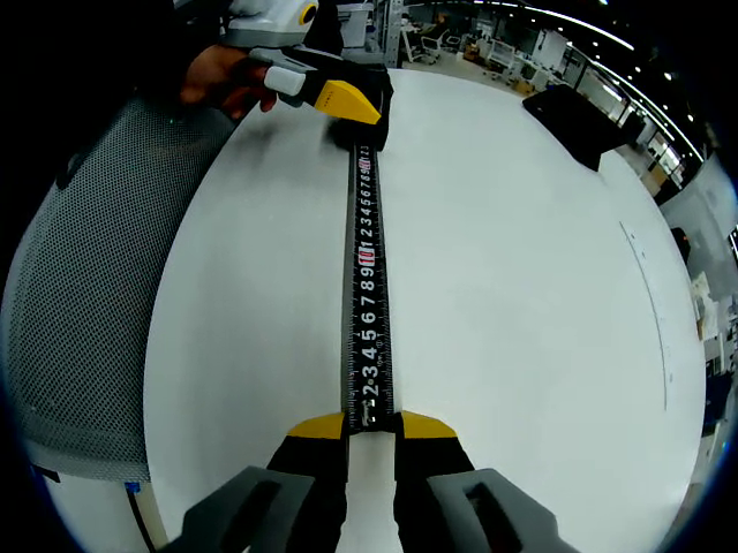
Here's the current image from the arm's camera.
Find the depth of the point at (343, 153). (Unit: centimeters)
It's 21.4 centimeters away.
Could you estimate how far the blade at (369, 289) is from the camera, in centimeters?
It's about 13.6 centimeters away.
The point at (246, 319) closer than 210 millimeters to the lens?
yep
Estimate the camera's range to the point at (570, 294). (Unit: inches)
Somewhere near 6.4 inches.
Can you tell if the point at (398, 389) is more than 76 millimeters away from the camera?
yep
